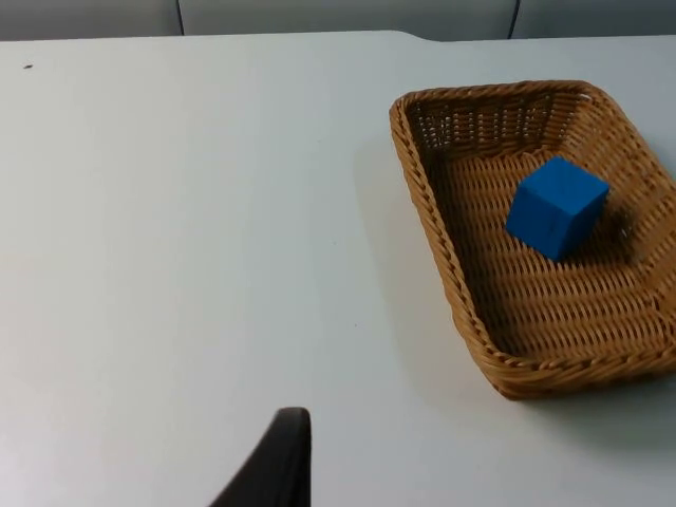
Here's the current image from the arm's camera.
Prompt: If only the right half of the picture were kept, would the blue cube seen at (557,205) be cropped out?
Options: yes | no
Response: no

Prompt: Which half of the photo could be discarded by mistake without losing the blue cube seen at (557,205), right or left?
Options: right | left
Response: left

